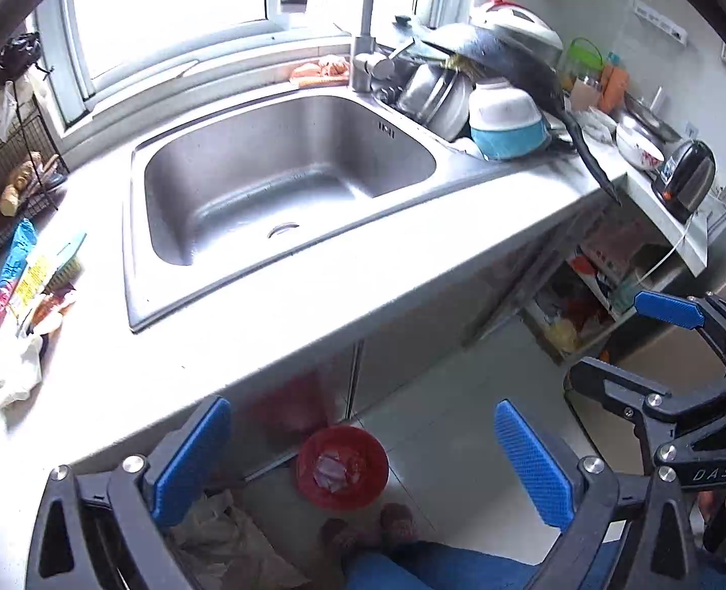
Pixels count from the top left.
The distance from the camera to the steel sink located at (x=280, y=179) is 61.0 cm.
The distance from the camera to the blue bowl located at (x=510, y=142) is 38.5 cm.
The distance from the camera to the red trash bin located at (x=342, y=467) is 75.6 cm.
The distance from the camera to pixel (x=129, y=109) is 38.4 cm.
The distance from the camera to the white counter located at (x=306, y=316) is 24.2 cm.
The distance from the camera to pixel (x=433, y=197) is 33.6 cm.
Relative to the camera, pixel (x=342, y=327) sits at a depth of 24.1 cm.
